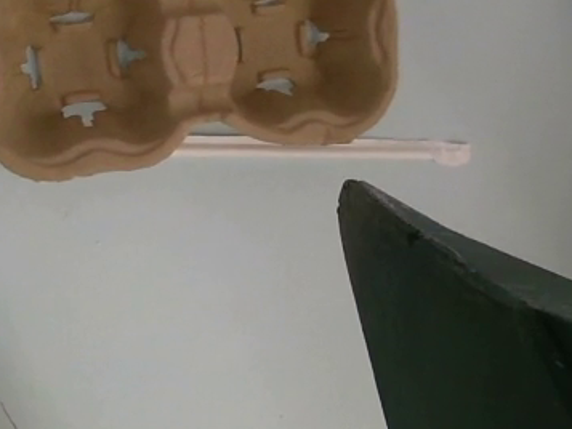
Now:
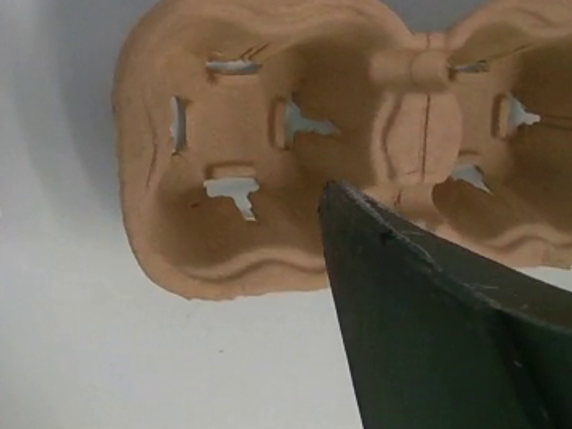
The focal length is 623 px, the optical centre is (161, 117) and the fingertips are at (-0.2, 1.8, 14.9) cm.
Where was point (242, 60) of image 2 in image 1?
[73, 11]
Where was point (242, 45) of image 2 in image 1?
out of view
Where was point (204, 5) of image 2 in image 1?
out of view
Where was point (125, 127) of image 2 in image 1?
out of view
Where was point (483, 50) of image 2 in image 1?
out of view
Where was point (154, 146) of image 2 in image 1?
out of view
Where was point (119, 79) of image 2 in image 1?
out of view
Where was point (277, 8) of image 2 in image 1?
out of view
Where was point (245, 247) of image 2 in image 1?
[78, 141]
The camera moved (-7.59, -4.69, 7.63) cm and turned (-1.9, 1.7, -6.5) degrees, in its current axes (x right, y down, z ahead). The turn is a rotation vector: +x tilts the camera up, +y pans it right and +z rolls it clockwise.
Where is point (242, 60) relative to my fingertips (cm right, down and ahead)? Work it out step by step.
Same point in image 1: (73, 11)
Lens distortion: small
Corrected for the turn = (73, 11) rotated by (1.9, -1.7, 6.5) degrees = (67, -21)
Parallax in x = 67 - 242 = -175 px
Pixels from centre = 67 - 161 = -94 px
Depth = (focal length * move right - pixels from centre * move ahead) / parallax = (623 * (-7.59) - (-94) * 7.63) / (-175) = (-4728.57 - (-717.22)) / (-175) = -4011.35 / (-175) = 22.9 cm
Right of the camera = (x - centre x) * depth / focal length = (242 - 161) * 22.9 / 623 = 3.0 cm
Down from the camera = (y - centre y) * depth / focal length = (60 - 117) * 22.9 / 623 = -2.1 cm
Offset = (right, down, depth) - fingertips = (3.0, -2.1, 22.9) - (-0.2, 1.8, 14.9) = (3.2, -3.9, 8.0) cm
If I closed now, would that point be between the fingertips? no
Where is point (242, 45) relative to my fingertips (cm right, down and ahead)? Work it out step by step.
Same point in image 1: out of view, so can't triangulate
Estimated depth ≈ 21.2 cm
Right of the camera = (x - centre x) * depth / focal length = (242 - 161) * 21.2 / 623 = 2.8 cm
Down from the camera = (y - centre y) * depth / focal length = (45 - 117) * 21.2 / 623 = -2.5 cm
Offset = (right, down, depth) - fingertips = (2.8, -2.5, 21.2) - (-0.2, 1.8, 14.9) = (3.0, -4.3, 6.3) cm
If I closed now, would that point be between the fingertips? no
